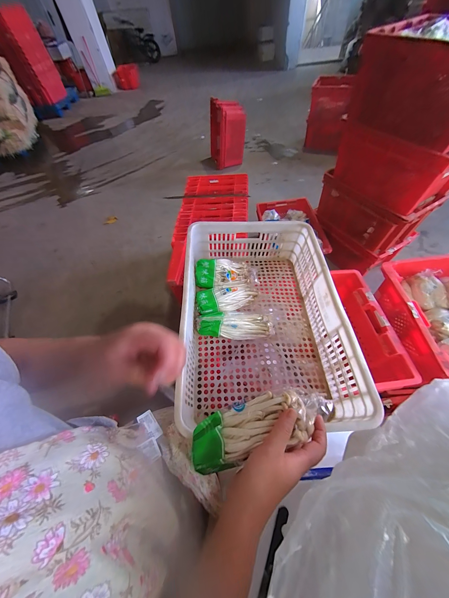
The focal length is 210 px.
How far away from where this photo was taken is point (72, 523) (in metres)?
0.14

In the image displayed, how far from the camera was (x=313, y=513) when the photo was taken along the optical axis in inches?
5.82

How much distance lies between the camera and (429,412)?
154 mm

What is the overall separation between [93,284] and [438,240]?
306.8cm

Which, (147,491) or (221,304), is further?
(221,304)

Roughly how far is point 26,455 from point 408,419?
28.1cm

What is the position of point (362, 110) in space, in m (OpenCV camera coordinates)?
(0.696, -0.956, 1.080)

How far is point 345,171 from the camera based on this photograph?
131.5 centimetres

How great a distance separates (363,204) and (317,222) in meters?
0.30

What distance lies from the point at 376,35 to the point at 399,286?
1139 millimetres

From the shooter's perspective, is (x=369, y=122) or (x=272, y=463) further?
(x=369, y=122)

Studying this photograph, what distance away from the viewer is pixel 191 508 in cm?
35.7

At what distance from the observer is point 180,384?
1.376 feet

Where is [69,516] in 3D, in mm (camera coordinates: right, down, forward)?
(-106, 148, 145)

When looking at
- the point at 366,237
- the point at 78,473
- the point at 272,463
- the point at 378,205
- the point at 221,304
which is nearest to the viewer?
the point at 78,473

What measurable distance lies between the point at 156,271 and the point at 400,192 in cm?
179.6

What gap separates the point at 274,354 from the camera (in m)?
0.61

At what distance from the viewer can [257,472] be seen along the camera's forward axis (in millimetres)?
238

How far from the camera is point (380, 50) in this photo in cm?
94.9

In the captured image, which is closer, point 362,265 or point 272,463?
point 272,463

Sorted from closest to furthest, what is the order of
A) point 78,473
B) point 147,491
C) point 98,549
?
point 98,549 → point 78,473 → point 147,491

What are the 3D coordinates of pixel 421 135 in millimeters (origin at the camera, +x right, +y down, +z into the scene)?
(856, -714, 928)

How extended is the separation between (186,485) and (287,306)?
0.53 m
